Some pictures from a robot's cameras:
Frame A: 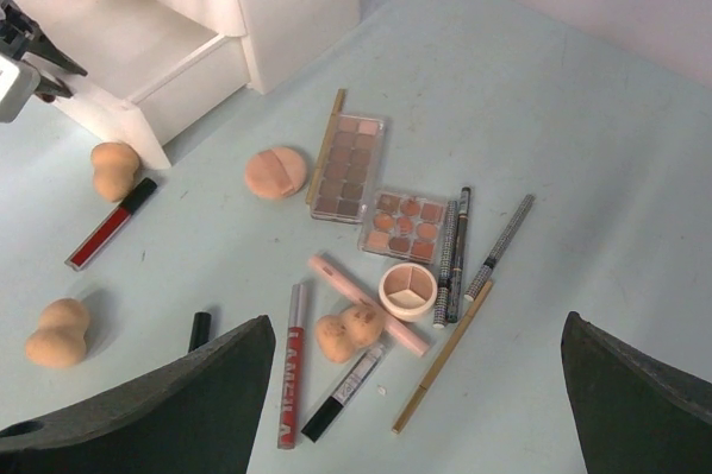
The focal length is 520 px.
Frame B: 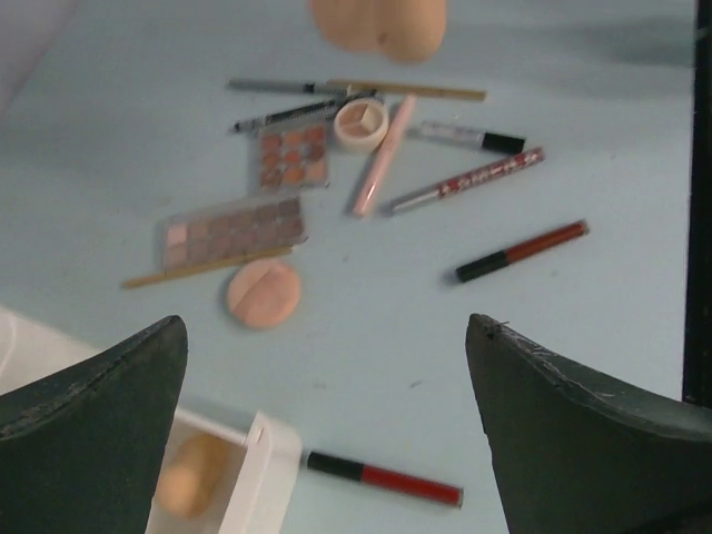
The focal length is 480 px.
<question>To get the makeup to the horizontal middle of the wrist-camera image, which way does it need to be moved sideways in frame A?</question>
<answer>right</answer>
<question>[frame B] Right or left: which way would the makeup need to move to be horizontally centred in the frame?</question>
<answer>left</answer>
